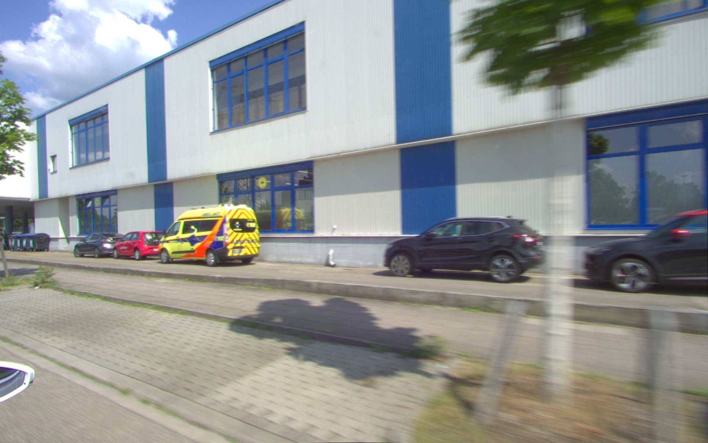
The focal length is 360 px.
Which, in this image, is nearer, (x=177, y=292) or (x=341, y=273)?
(x=177, y=292)

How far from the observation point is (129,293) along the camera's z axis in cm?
786

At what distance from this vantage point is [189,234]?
15291 mm

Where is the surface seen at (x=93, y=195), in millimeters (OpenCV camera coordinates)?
(-18439, -2206, 25603)

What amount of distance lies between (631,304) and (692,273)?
1.78 metres

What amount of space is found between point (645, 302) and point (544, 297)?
5.33 ft

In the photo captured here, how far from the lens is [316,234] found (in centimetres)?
1477

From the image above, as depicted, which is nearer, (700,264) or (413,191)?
(700,264)

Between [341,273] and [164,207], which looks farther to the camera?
[164,207]

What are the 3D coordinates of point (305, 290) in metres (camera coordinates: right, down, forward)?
(-1.01, 1.23, 7.46)

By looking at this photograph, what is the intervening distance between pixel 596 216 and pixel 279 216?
12.5 m

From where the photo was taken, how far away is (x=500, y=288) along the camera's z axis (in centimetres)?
808

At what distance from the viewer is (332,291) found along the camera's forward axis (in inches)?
278

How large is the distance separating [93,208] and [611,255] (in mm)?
30217

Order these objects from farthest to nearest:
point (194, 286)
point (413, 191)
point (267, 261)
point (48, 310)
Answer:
point (267, 261) → point (413, 191) → point (194, 286) → point (48, 310)

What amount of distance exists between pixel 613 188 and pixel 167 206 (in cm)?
2073

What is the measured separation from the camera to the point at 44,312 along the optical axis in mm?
6605

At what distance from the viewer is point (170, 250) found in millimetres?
16050

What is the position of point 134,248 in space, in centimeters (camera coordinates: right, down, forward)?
(-1120, 99, 1847)

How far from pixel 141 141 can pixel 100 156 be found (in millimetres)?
7661

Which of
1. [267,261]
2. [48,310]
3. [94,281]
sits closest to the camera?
[48,310]

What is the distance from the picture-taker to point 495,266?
29.1ft

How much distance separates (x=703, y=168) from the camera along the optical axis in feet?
28.1
